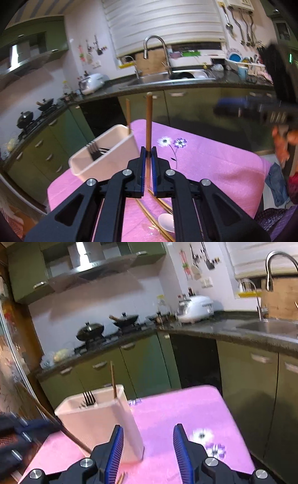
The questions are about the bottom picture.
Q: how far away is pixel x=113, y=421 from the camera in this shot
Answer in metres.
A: It's about 0.279 m away.
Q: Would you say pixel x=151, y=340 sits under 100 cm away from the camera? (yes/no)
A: No
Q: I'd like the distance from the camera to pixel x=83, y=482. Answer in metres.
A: That's 0.057 m.
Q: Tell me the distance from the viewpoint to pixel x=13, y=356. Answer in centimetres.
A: That's 111.2 cm.
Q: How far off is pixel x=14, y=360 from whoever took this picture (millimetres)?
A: 1120 mm or so.
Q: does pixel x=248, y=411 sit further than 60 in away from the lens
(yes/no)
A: No
